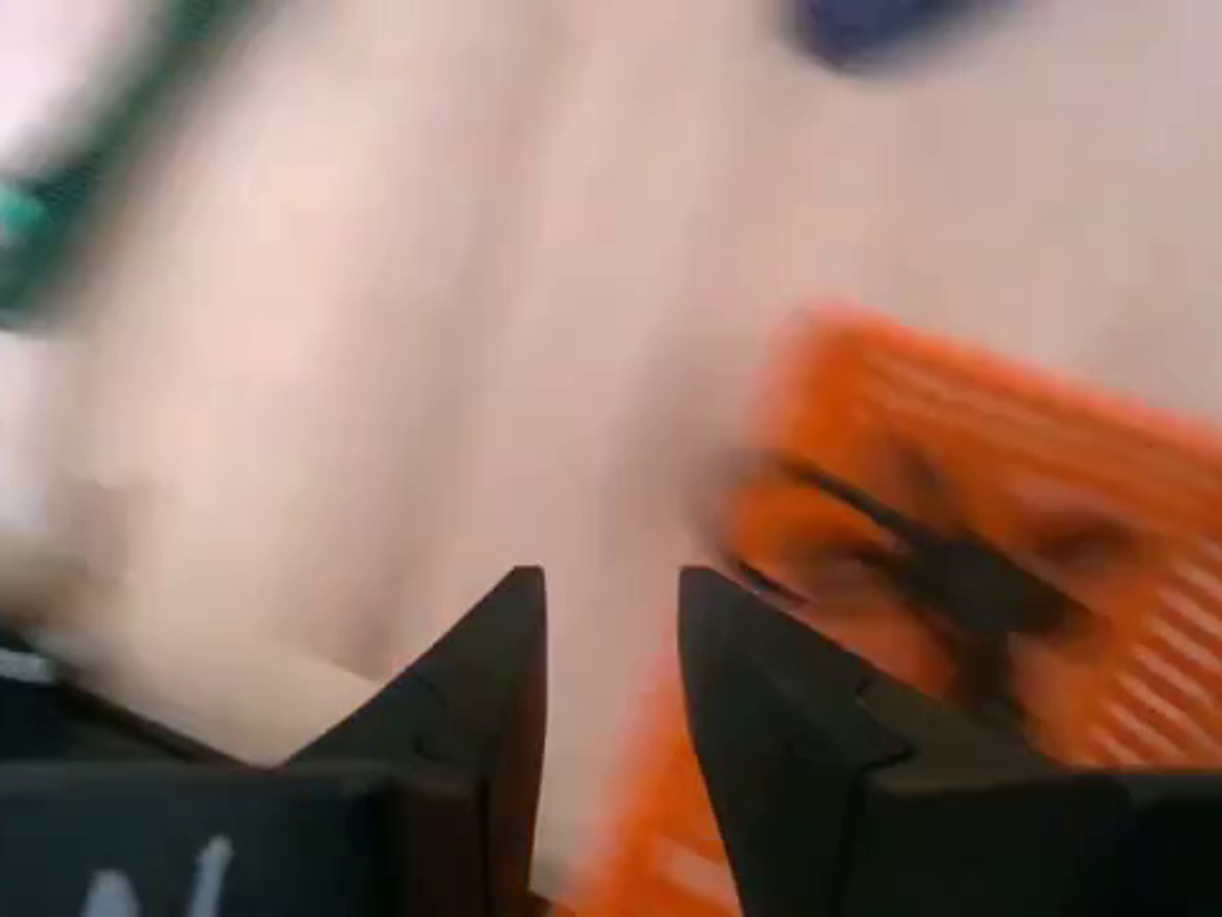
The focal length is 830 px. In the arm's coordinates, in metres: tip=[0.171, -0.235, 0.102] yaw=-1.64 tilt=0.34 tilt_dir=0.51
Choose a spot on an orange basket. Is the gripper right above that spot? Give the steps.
Orange basket: pixel (1159, 513)
Spot straight below the gripper: (666, 506)
Error right in the image ≈ 0.103 m
Error up in the image ≈ 0.005 m
Image right, in the arm's axes = (cos(yaw), sin(yaw)) = (cos(-1.64), sin(-1.64)) = (-0.069, -0.998)
Image up, in the arm's axes = (-sin(yaw), cos(yaw)) = (0.998, -0.069)
Move = error right × image right + error up × image up = 0.103 × (-0.069, -0.998) + 0.005 × (0.998, -0.069) = (-0.002, -0.103) m
Target = tip + move = (0.171, -0.235) + (-0.002, -0.103) = (0.169, -0.338) m
Distance to move = √((-0.002)² + (-0.103)²) = 0.103 m
Lined up (within 0.02 m)? 0.103 ≥ 0.02, so no
